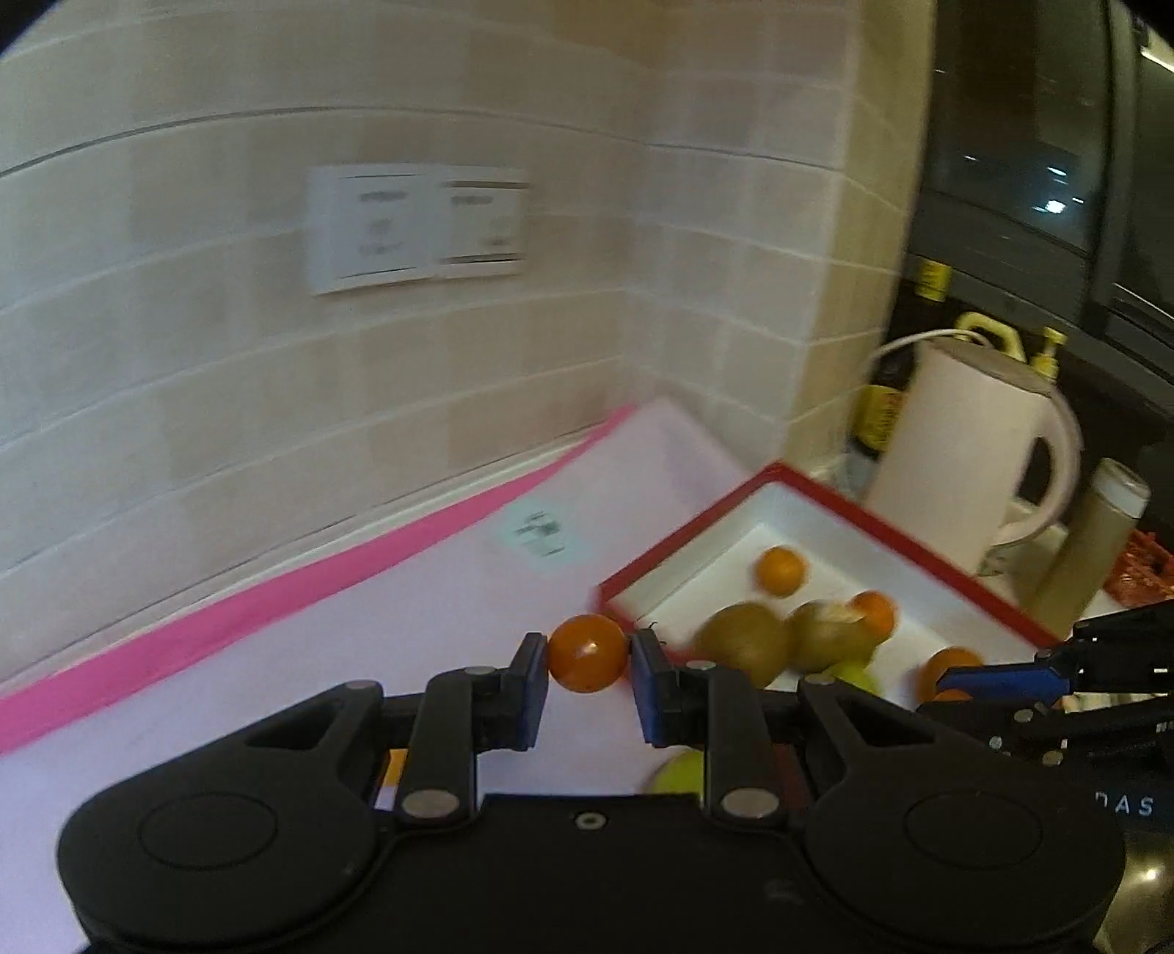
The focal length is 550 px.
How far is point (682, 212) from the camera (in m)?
0.441
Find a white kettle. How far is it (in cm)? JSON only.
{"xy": [976, 470], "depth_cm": 42.1}
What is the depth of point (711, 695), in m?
0.087
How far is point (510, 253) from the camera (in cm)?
38.8
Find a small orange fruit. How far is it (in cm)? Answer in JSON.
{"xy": [588, 652], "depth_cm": 13.9}
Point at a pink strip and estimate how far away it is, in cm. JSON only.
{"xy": [243, 616], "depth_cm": 31.4}
